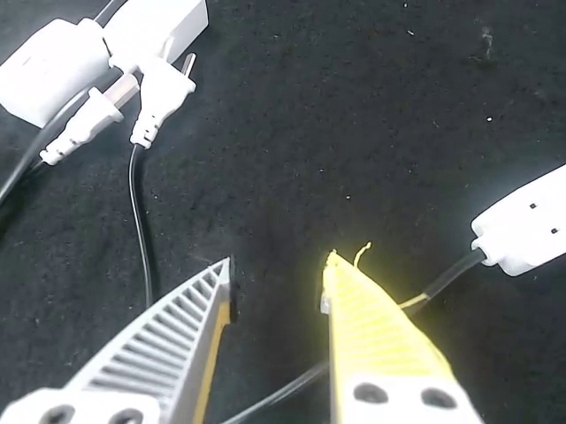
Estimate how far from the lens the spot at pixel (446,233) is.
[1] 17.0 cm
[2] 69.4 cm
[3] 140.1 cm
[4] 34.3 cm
1

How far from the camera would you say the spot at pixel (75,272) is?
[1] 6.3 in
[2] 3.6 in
1

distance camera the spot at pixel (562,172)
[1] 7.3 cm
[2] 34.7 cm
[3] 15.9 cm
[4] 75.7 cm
3

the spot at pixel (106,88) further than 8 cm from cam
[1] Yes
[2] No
1

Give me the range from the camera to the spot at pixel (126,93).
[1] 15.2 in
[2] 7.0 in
2

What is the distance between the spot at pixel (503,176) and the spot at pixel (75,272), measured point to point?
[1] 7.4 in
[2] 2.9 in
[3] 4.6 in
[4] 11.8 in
1

